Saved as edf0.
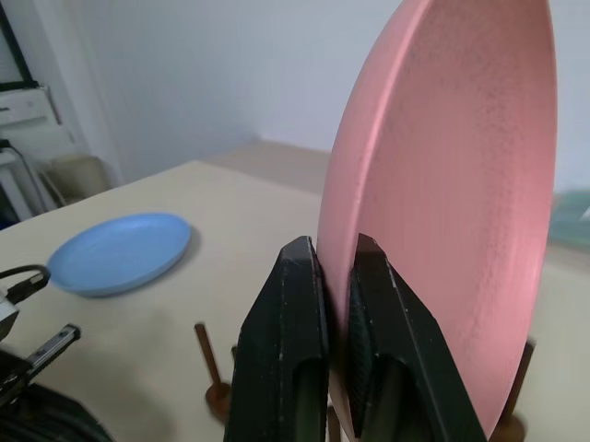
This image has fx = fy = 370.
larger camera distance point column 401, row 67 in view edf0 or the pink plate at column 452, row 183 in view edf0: the pink plate at column 452, row 183 in view edf0
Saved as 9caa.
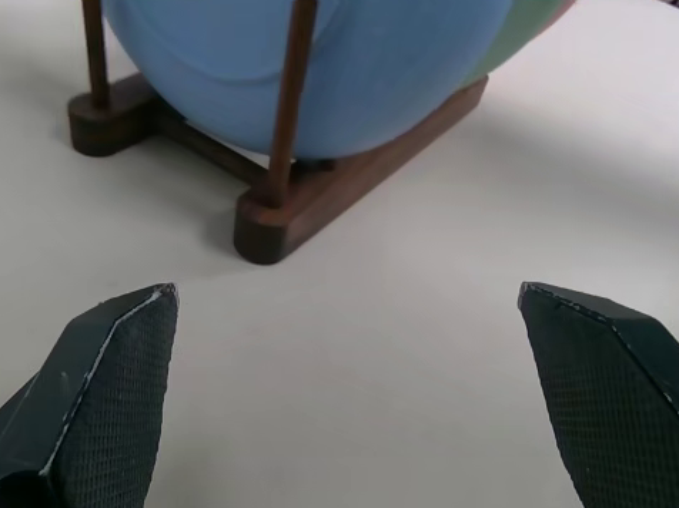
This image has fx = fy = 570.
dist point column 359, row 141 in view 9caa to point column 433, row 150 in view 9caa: 0.108 m
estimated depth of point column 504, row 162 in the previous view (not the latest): 0.182 m
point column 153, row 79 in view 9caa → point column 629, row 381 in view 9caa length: 0.204 m
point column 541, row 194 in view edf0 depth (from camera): 0.191 m
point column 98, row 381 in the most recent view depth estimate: 0.066 m
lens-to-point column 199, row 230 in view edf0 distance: 0.568 m
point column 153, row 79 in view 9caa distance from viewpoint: 0.220 m
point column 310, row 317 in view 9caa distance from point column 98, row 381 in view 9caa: 0.130 m
